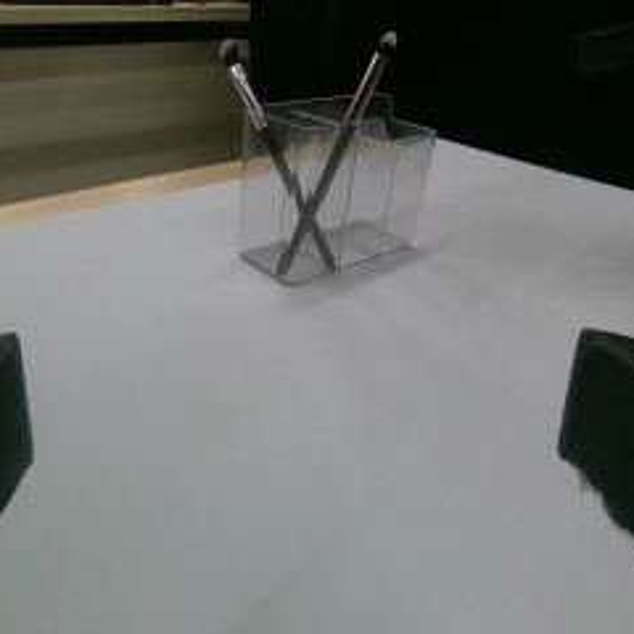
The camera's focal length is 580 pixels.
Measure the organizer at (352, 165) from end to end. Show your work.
Actual size ≈ 12.1 cm
Opposite edges: (338, 99), (338, 268)
Apparent size = 268 - 99 = 169 px
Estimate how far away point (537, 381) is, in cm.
29.4
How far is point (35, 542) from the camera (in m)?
0.199
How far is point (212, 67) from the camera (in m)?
1.741
